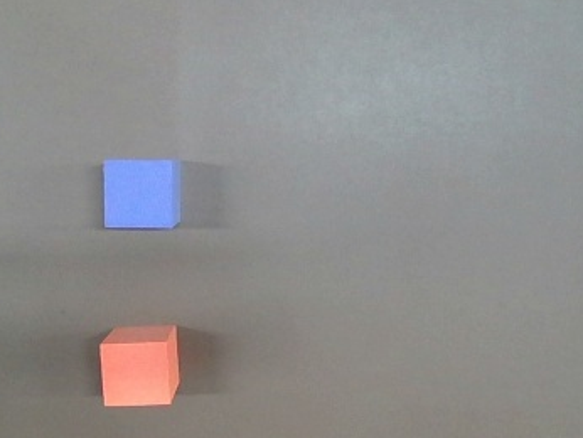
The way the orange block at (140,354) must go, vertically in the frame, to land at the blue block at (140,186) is up.
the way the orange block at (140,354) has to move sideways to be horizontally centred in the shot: right.
